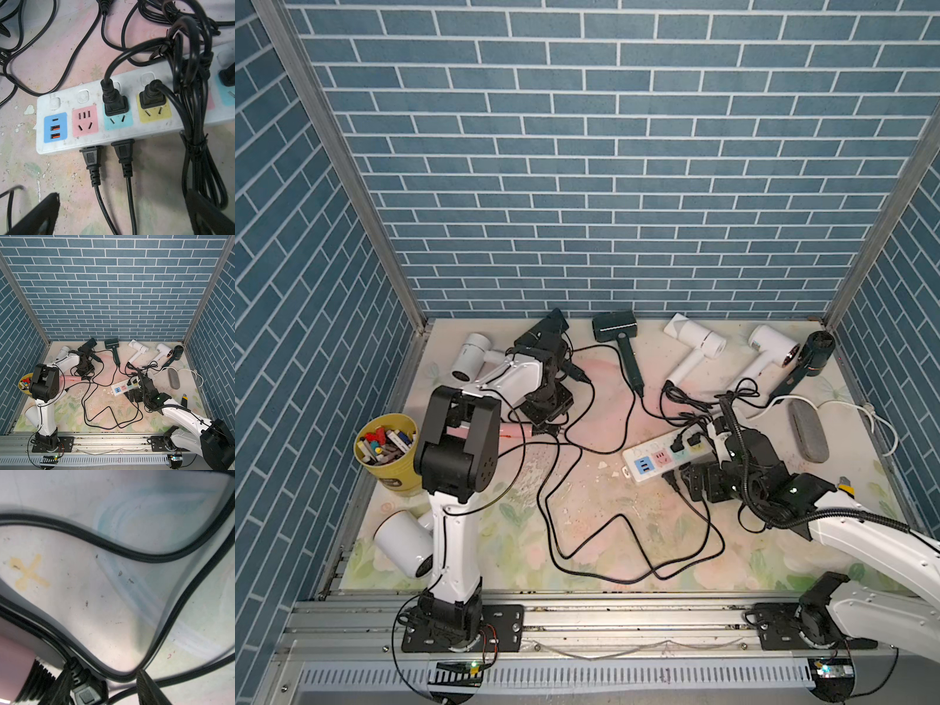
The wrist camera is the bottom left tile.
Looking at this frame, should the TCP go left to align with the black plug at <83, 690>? Yes.
